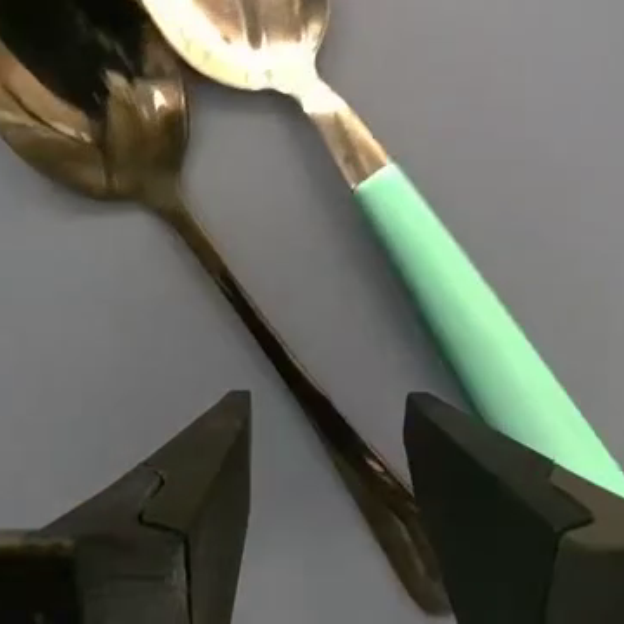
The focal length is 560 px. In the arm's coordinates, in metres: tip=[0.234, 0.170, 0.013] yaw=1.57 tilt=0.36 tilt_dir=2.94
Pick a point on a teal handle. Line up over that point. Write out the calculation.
Teal handle: pixel (520, 397)
Going straight down, the gripper lands at: (317, 400)
Offset right in the image ~ 0.043 m
Offset up in the image ~ 0.001 m
Image right, in the arm's axes = (cos(yaw), sin(yaw)) = (cos(1.57), sin(1.57)) = (0.001, 1.000)
Image up, in the arm's axes = (-sin(yaw), cos(yaw)) = (-1.000, 0.001)
Move = offset right * image right + offset up * image up = 0.043 * (0.001, 1.000) + 0.001 * (-1.000, 0.001) = (-0.001, 0.043) m
Target = tip + move = (0.234, 0.170) + (-0.001, 0.043) = (0.233, 0.213) m
Length of the move = sqrt((-0.001)**2 + 0.043**2) = 0.043 m
Lined up to begin with (within 0.02 m)? 0.043 >= 0.02, so no
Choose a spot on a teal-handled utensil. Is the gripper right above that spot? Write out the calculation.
Teal-handled utensil: pixel (247, 40)
Going straight down, the gripper lands at: (317, 400)
Offset right in the image ~ -0.017 m
Offset up in the image ~ 0.078 m
Image right, in the arm's axes = (cos(yaw), sin(yaw)) = (cos(1.57), sin(1.57)) = (0.001, 1.000)
Image up, in the arm's axes = (-sin(yaw), cos(yaw)) = (-1.000, 0.001)
Move = offset right * image right + offset up * image up = -0.017 * (0.001, 1.000) + 0.078 * (-1.000, 0.001) = (-0.078, -0.017) m
Target = tip + move = (0.234, 0.170) + (-0.078, -0.017) = (0.156, 0.153) m
Length of the move = sqrt((-0.078)**2 + (-0.017)**2) = 0.080 m
Lined up (within 0.02 m)? 0.080 >= 0.02, so no
